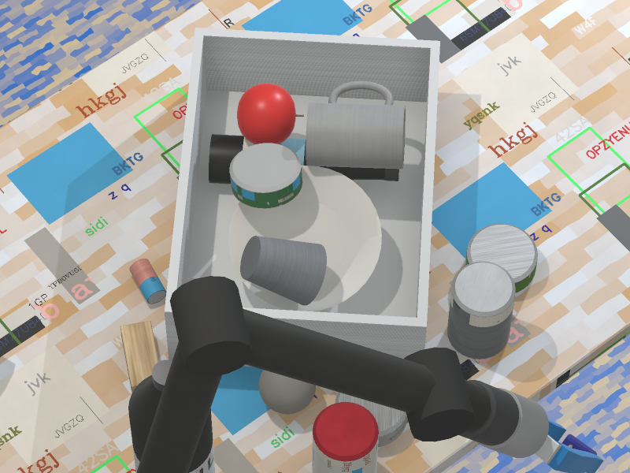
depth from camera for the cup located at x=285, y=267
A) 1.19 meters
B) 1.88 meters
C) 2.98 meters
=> C
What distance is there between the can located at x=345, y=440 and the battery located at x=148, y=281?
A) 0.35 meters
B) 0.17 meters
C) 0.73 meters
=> A
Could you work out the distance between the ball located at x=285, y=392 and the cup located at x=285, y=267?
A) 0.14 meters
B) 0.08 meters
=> A
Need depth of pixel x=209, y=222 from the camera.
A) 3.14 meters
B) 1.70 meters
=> A
